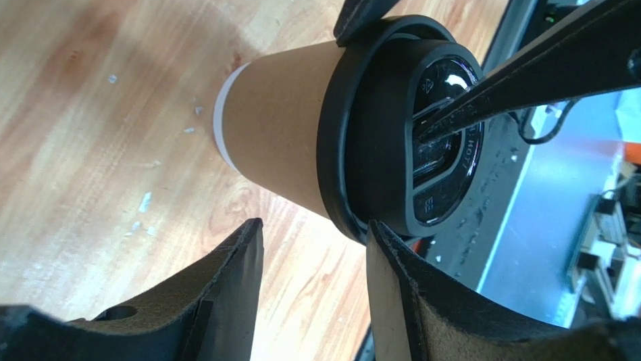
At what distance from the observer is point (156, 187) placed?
0.196 meters

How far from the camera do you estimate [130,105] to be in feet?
0.596

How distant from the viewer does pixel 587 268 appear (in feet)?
2.477

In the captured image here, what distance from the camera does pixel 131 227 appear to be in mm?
191

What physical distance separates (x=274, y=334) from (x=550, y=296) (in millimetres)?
568

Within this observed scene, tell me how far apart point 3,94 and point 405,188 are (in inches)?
5.56

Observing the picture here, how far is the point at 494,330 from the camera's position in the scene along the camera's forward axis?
0.206ft

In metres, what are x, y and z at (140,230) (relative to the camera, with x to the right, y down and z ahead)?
(-0.080, 0.022, 0.194)

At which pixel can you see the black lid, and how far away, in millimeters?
(386, 148), 135 millimeters

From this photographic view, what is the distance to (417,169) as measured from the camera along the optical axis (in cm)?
14.6

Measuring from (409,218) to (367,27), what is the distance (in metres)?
0.065

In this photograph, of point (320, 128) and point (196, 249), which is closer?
point (320, 128)

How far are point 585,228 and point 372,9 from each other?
0.768 m

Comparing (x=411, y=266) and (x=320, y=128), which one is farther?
(x=320, y=128)

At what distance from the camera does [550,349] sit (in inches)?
1.49

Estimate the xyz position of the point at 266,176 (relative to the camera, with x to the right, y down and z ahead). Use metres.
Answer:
(-0.023, -0.002, 0.185)

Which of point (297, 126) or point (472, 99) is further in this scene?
point (297, 126)

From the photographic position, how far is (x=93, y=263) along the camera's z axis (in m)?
0.182
